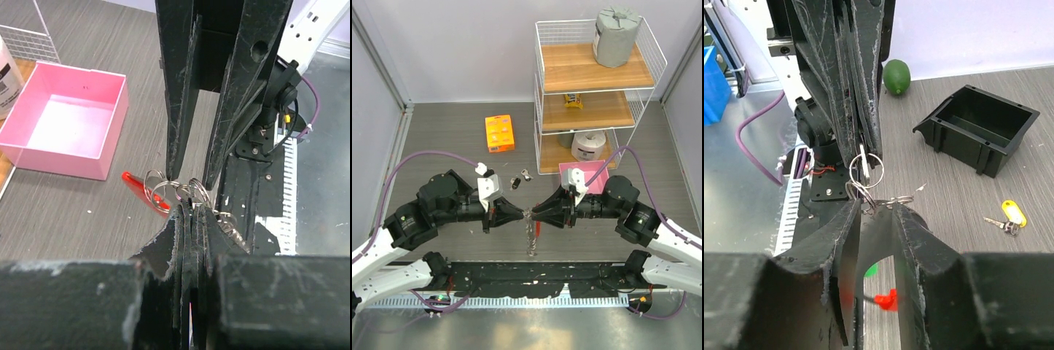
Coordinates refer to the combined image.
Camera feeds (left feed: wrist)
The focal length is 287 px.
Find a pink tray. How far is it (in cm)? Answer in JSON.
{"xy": [52, 162], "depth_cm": 42.5}
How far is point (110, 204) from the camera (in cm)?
45.0
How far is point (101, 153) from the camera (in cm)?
41.4
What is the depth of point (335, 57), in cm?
68.1
